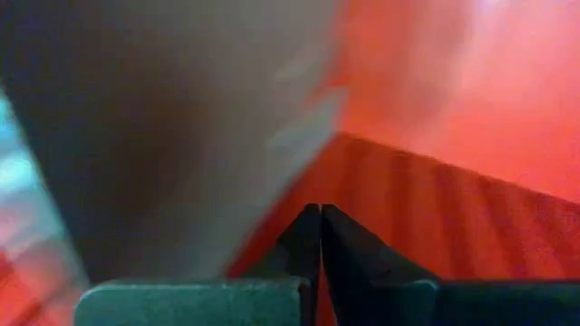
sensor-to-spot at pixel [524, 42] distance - 16.7 cm.
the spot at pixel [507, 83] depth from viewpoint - 18.2 cm.
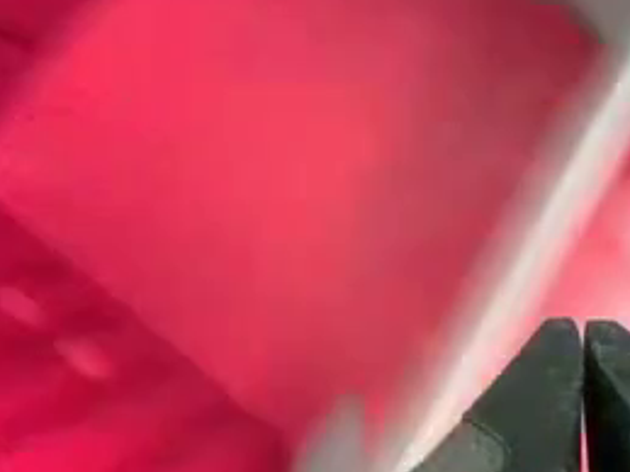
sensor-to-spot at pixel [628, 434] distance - 7.3 cm.
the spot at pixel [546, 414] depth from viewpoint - 7.2 cm.
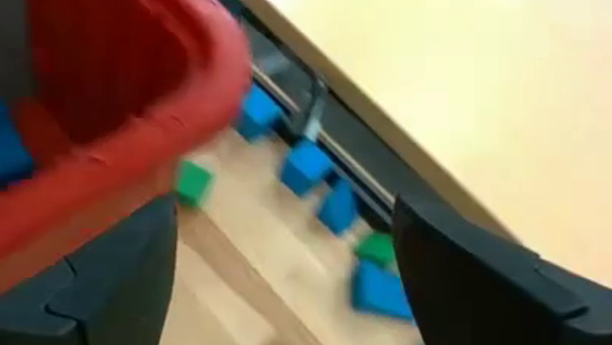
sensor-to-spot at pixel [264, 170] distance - 42.3 cm.
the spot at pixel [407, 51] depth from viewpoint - 50.5 cm.
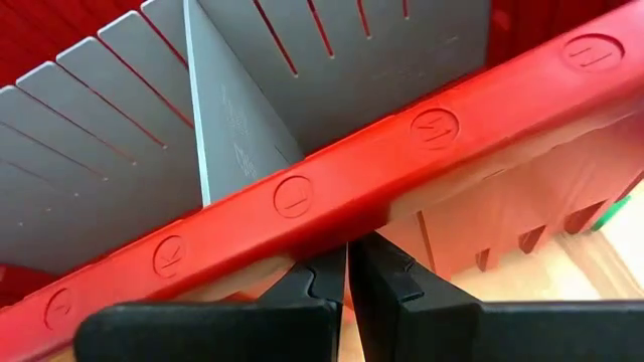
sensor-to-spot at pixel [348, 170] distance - 7.3 cm.
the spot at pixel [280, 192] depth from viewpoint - 7.7 cm.
